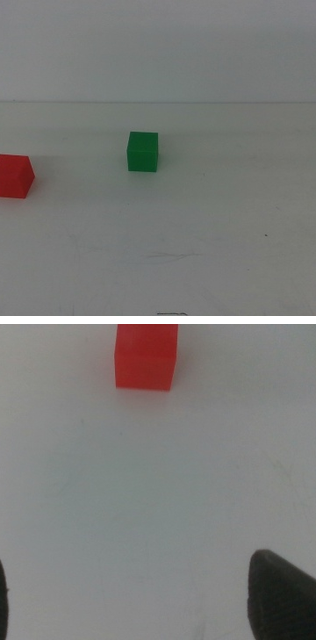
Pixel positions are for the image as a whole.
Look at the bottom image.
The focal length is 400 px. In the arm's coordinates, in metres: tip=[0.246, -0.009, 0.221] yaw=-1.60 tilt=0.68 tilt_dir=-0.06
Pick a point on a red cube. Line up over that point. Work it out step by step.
Red cube: pixel (144, 355)
Where the gripper would land: (120, 603)
Offset right in the picture ≈ 0.023 m
Offset up in the picture ≈ 0.192 m
Picture right, in the arm's axes = (cos(yaw), sin(yaw)) = (cos(-1.60), sin(-1.60)) = (-0.029, -1.000)
Picture up, in the arm's axes = (-sin(yaw), cos(yaw)) = (1.000, -0.029)
Move = offset right · picture right + offset up · picture up = 0.023 · (-0.029, -1.000) + 0.192 · (1.000, -0.029) = (0.191, -0.029) m
New position = tip + move = (0.246, -0.009) + (0.191, -0.029) = (0.437, -0.038) m
Length of the move = √(0.191² + (-0.029)²) = 0.193 m
Lined up to begin with (within 0.02 m)? 0.193 ≥ 0.02, so no
